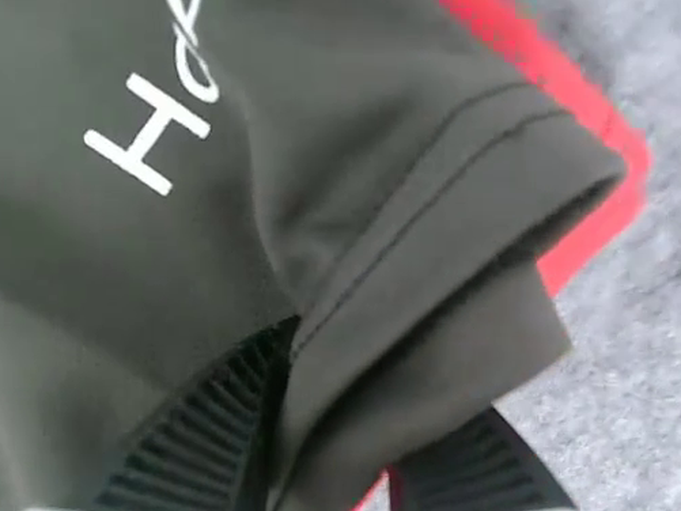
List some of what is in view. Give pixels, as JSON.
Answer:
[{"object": "dark green shirt", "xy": [200, 154]}, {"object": "red shirt", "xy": [594, 237]}]

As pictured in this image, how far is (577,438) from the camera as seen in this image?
8.11 inches

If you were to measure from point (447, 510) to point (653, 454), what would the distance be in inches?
6.20

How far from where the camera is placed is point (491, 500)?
0.277ft

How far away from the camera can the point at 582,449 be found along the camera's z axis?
207 millimetres

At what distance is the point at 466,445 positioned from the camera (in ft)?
0.309

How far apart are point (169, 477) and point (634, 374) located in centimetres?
16.5

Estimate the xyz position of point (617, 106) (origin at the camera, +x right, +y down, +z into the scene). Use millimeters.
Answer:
(81, -44, 175)

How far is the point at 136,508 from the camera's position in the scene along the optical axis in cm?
8.0

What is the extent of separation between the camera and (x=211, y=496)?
0.086 meters

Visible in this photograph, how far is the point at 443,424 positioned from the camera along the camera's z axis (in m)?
0.095

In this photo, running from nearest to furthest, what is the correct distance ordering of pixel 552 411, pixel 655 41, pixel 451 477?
pixel 451 477
pixel 655 41
pixel 552 411

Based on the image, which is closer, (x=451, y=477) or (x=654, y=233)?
(x=451, y=477)

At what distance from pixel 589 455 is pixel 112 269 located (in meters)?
0.165

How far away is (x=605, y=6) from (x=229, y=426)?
151 mm

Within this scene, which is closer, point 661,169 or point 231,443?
point 231,443

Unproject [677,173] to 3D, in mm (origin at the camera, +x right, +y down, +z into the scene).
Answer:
(102, -25, 179)

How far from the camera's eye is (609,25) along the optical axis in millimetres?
169
